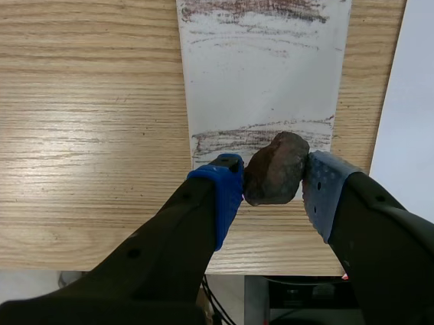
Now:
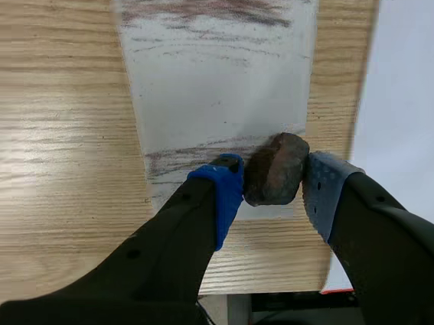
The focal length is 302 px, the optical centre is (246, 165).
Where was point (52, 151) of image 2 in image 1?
[109, 132]
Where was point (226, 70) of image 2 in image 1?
[268, 60]
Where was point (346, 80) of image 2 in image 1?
[373, 73]
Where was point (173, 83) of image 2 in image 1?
[221, 71]
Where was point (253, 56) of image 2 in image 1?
[293, 48]
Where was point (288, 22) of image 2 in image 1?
[325, 18]
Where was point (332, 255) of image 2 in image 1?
hidden
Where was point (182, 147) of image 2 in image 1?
[225, 130]
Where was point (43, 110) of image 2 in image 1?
[105, 95]
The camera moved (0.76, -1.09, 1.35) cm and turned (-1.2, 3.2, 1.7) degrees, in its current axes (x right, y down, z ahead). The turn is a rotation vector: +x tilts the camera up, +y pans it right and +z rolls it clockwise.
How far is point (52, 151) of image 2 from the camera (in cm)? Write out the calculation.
Same point in image 1: (109, 132)
Lens distortion: small
Corrected for the turn = (109, 132) rotated by (1.2, -3.2, -1.7) degrees = (87, 129)
Disparity in x = 87 - 52 = 35 px
Pixels from centre = 87 - 246 = -159 px
Depth = (focal length * move right - pixels from centre * move ahead) / disparity = (302 * 0.76 - (-159) * 1.35) / 35 = (229.52 - (-214.65)) / 35 = 444.17 / 35 = 12.7 cm
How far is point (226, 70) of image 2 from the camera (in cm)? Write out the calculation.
Same point in image 1: (268, 60)
Lens distortion: small
Corrected for the turn = (268, 60) rotated by (1.2, -3.2, -1.7) degrees = (248, 53)
Disparity in x = 248 - 226 = 22 px
Pixels from centre = 248 - 246 = 2 px
Depth = (focal length * move right - pixels from centre * move ahead) / disparity = (302 * 0.76 - 2 * 1.35) / 22 = (229.52 - 2.7) / 22 = 226.82 / 22 = 10.3 cm
